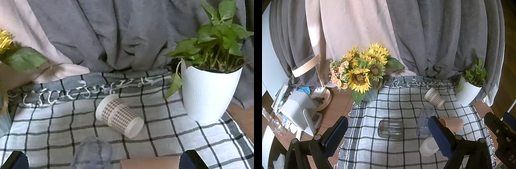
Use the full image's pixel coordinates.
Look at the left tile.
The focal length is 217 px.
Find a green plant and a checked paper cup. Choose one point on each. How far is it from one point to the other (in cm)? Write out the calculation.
Green plant: at (209, 92), depth ≈ 39.5 cm
Checked paper cup: at (120, 115), depth ≈ 45.2 cm
Difference across the image ≈ 18.3 cm
Depth difference = 45.2 - 39.5 = 5.7 cm
Straight-line distance = √(difference across the image² + depth difference²) = √(18.3² + 5.7²) = 19.2 cm
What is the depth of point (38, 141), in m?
0.50
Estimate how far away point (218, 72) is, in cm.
35.9
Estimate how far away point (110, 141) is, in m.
0.47
